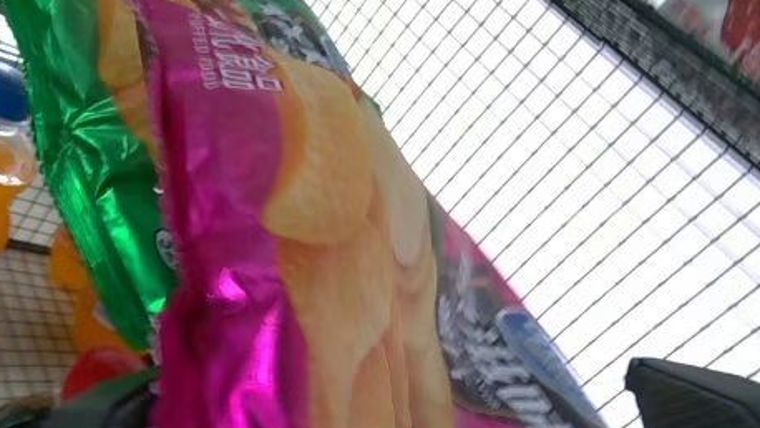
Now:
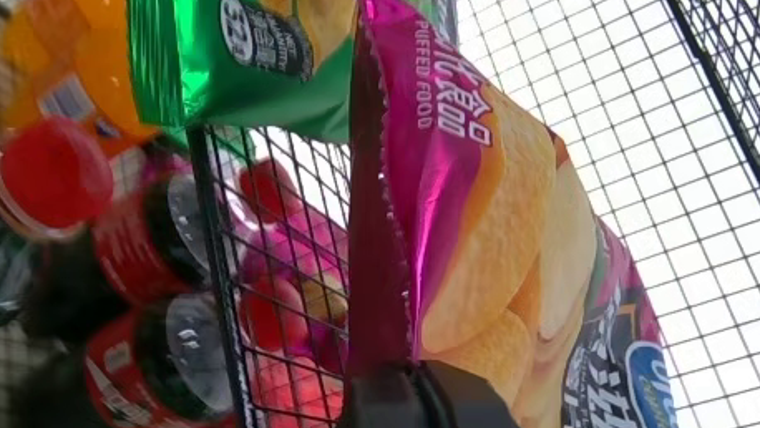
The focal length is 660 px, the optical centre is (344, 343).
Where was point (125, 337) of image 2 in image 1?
out of view
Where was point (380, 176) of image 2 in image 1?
moved
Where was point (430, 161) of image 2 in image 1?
moved
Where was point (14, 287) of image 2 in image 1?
out of view
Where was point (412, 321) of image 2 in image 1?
moved
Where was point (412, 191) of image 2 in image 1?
moved
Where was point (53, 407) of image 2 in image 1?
out of view
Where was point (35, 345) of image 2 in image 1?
out of view
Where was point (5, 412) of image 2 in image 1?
out of view
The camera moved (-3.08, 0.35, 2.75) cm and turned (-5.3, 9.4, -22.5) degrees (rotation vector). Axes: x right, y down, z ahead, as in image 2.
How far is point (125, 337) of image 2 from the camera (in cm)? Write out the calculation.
Match in image 1: out of view, so can't triangulate
Estimated depth ≈ 26.7 cm
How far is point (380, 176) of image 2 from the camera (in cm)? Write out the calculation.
Match in image 1: it moved, so can't triangulate
Estimated depth ≈ 10.9 cm
